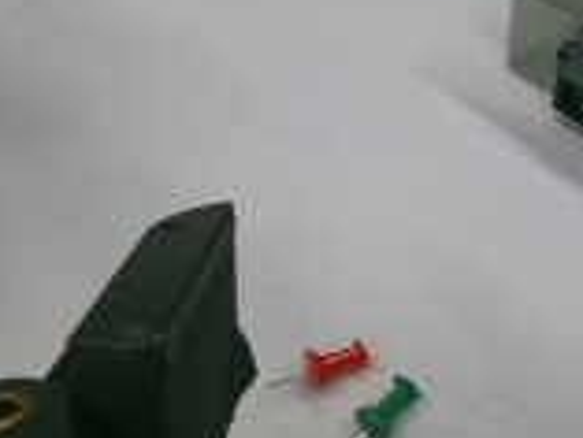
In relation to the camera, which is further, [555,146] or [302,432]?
[555,146]

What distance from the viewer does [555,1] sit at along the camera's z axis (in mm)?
202

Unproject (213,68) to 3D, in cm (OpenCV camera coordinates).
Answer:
(-2.3, -4.6, 24.9)

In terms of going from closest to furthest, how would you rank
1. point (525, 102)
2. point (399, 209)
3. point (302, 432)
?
point (302, 432)
point (399, 209)
point (525, 102)

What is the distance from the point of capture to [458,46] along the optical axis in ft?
0.811

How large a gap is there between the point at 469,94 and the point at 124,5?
119 millimetres

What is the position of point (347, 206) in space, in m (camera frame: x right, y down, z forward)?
(0.015, -0.003, 0.209)

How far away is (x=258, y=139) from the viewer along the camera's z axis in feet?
0.747

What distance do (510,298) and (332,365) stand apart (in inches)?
1.82

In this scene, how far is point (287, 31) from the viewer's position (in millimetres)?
258

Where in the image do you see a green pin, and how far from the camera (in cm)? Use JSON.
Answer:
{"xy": [388, 413], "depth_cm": 16.7}

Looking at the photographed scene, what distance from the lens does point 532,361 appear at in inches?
6.93

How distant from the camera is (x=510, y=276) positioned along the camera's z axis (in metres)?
0.191

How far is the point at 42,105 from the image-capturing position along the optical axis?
0.244 metres

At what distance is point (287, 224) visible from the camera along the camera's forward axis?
0.207 metres

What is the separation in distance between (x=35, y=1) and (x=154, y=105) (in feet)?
0.234

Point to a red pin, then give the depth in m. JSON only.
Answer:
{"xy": [332, 365], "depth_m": 0.174}

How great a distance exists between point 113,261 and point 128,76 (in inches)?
2.76

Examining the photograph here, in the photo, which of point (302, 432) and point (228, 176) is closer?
point (302, 432)
